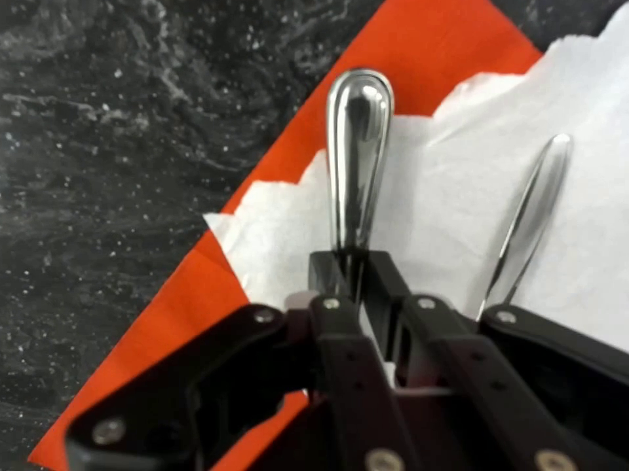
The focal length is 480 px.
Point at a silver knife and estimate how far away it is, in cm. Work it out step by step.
Pixel: (543, 185)
Endpoints: (511, 222), (542, 235)
Span in the image = sqrt((542 - 511)**2 + (235 - 222)**2) = 34 px
Actual span ~ 1.3 cm
Distance = focal length * actual span / span in the image = 480 * 1.3 / 34 = 18.4 cm
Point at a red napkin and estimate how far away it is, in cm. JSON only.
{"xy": [433, 41], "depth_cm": 15.7}
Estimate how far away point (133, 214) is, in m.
0.178
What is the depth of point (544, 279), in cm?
18.3
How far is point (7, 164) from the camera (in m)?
0.172
